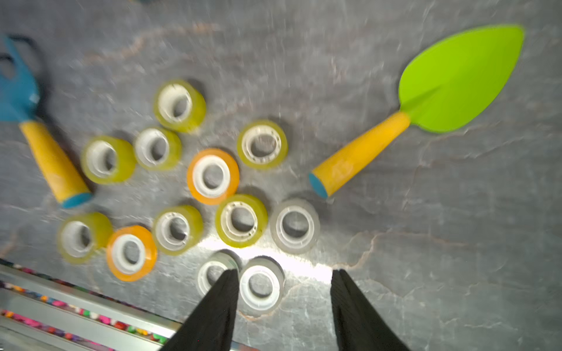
- How far off are the gripper fingertips from the toy trowel located at (x=456, y=78)?
[A] 39.7 centimetres
[B] 22.3 centimetres
- [B]
- Tell the distance of the fingers tips to the white-cored tape rolls located at (x=262, y=216).
[A] 4.7 centimetres
[B] 10.1 centimetres
[C] 47.7 centimetres
[D] 22.0 centimetres
- [B]
